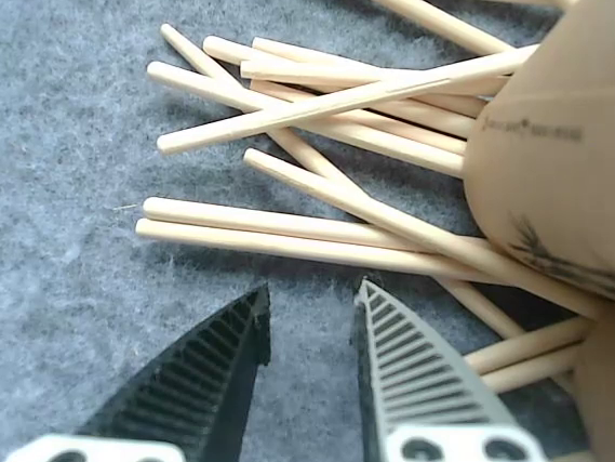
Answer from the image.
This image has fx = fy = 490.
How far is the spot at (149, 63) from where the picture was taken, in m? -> 0.141m
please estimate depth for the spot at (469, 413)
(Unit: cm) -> 8.4cm
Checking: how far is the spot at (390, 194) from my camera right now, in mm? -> 135mm
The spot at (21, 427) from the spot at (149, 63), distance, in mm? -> 108mm
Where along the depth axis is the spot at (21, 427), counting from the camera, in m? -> 0.133m
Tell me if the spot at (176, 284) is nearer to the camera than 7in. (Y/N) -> Y
